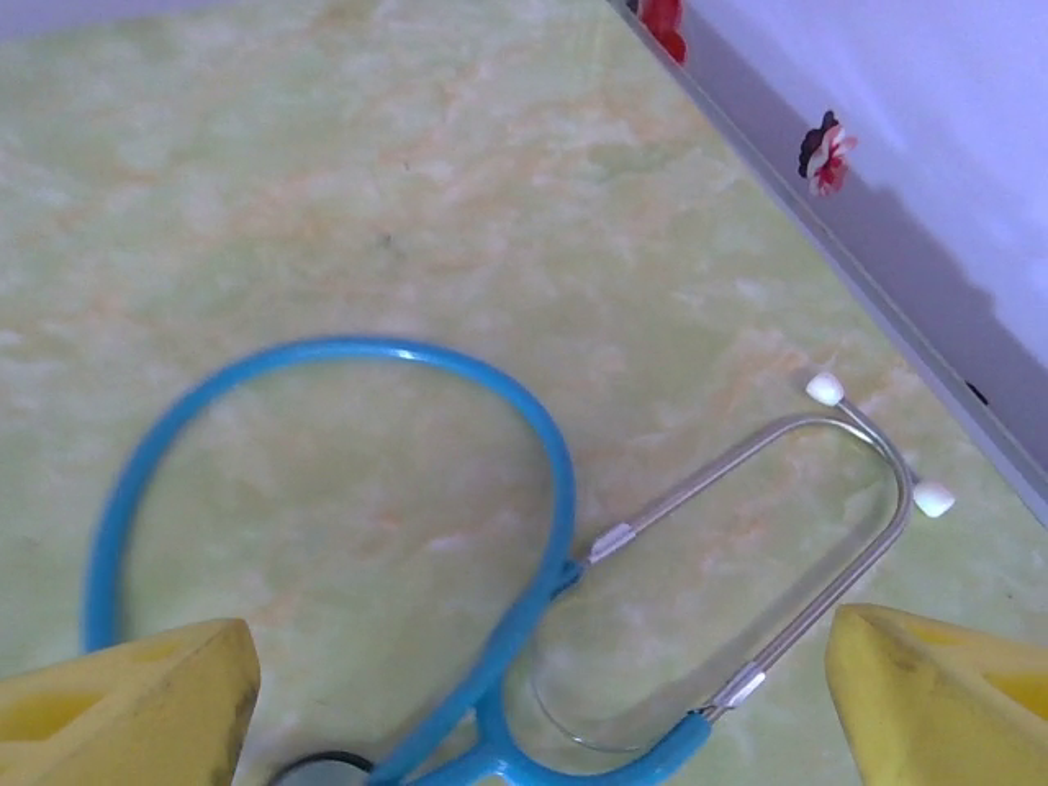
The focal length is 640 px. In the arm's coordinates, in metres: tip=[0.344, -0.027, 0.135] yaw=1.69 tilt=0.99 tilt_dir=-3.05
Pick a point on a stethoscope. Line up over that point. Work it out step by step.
Stethoscope: pixel (567, 492)
Going straight down, the gripper lands at: (529, 718)
Offset right in the image ≈ 0.015 m
Offset up in the image ≈ 0.072 m
Image right, in the arm's axes = (cos(yaw), sin(yaw)) = (cos(1.69), sin(1.69)) = (-0.119, 0.993)
Image up, in the arm's axes = (-sin(yaw), cos(yaw)) = (-0.993, -0.119)
Move = offset right * image right + offset up * image up = 0.015 * (-0.119, 0.993) + 0.072 * (-0.993, -0.119) = (-0.073, 0.006) m
New position = tip + move = (0.344, -0.027) + (-0.073, 0.006) = (0.271, -0.021) m
Distance to move = sqrt((-0.073)^2 + 0.006^2) = 0.073 m
Lined up already (within 0.02 m)? 0.073 >= 0.02, so no
